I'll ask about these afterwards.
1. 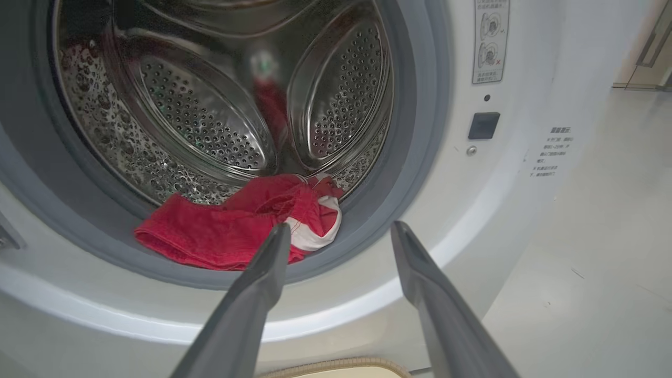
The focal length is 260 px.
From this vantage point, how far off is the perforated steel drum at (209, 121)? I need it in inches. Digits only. 18.5
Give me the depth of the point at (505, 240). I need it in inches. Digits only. 10.0
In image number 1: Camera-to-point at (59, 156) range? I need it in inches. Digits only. 7.3
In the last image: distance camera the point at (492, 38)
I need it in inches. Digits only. 6.2
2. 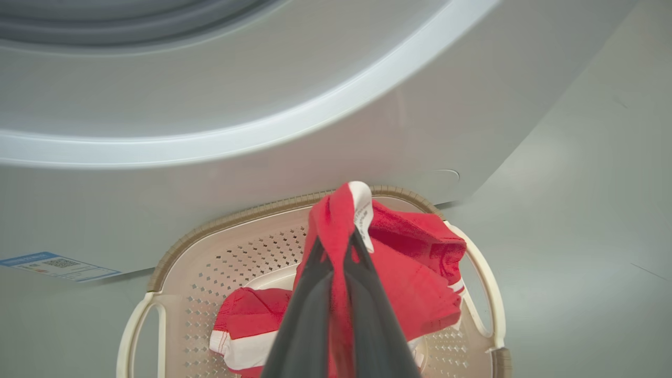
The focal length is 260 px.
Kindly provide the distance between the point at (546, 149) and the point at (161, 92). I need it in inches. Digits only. 24.2
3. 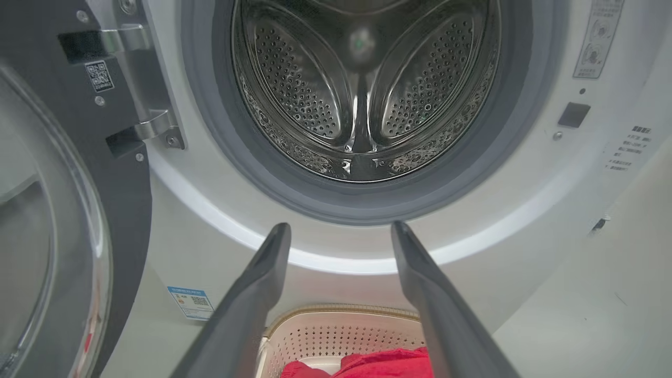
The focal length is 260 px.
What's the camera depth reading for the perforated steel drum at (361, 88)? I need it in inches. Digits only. 20.4
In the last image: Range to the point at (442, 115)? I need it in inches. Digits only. 21.4
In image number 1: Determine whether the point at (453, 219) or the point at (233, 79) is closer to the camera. point at (453, 219)
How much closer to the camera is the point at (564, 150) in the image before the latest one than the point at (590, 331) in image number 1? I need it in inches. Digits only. 4.1
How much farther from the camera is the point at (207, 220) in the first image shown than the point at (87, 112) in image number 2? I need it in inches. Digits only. 5.0
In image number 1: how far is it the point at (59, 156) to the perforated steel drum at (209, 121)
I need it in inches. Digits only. 12.1
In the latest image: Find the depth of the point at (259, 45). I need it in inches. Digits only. 19.2
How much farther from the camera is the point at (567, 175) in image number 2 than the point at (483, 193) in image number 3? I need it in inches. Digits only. 7.2
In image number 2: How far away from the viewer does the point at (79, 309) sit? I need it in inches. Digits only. 10.7
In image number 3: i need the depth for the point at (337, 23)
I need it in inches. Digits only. 17.4
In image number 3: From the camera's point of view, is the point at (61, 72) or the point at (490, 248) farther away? point at (490, 248)
